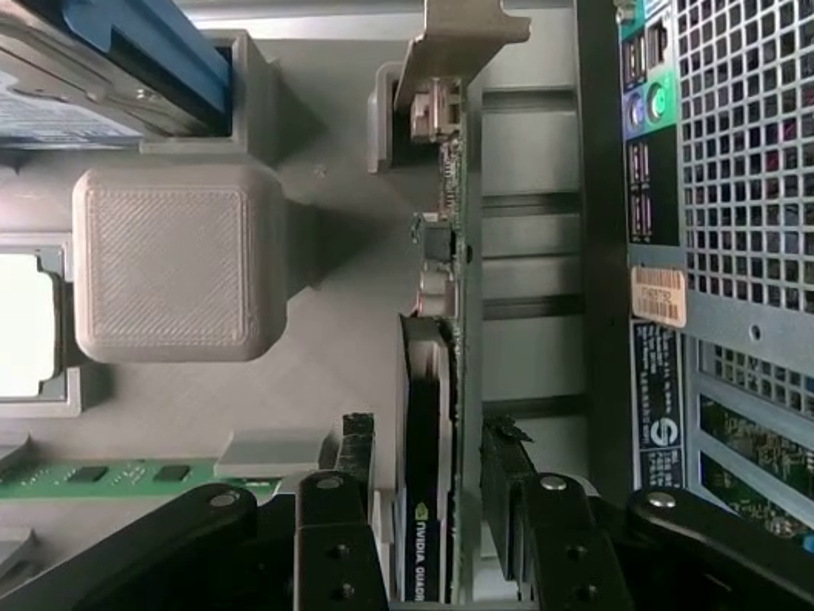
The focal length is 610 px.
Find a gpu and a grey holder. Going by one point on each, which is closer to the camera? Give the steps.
Gpu: pixel (425, 519), depth ≈ 15.4 cm
Grey holder: pixel (176, 259), depth ≈ 8.6 cm
Comparison: 8.6 < 15.4
Closer to the camera: grey holder
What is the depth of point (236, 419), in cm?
22.7
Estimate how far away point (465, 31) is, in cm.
10.7
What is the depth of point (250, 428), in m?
0.227
